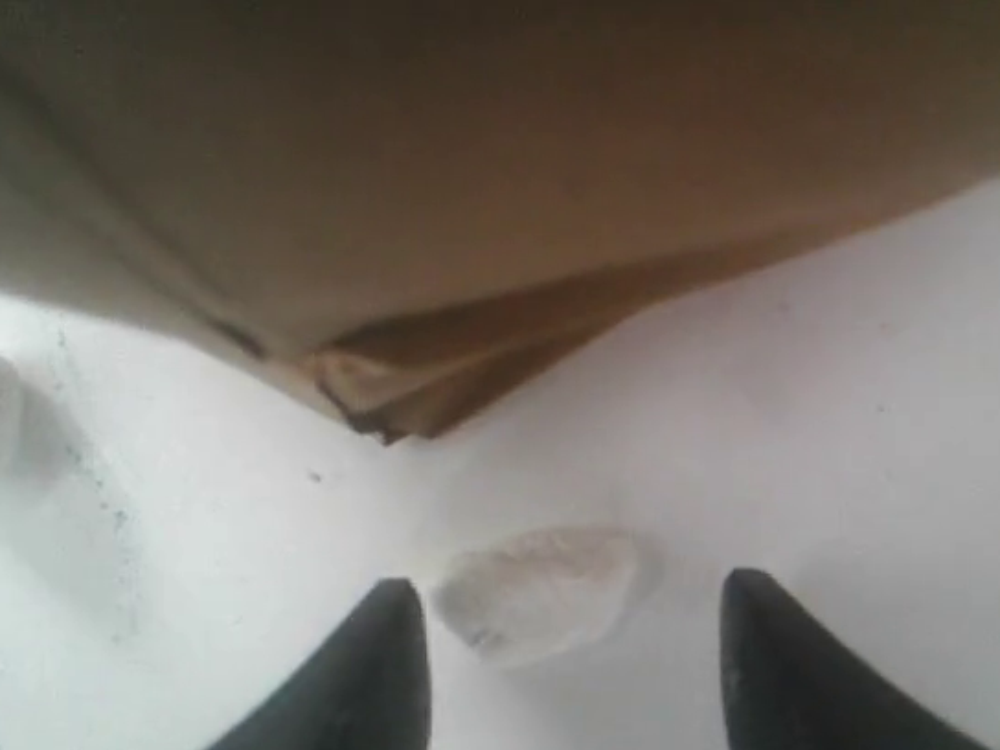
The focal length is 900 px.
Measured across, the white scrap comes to 1.9 centimetres.
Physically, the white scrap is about 3.4 centimetres in length.
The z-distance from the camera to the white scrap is 13.8 centimetres.
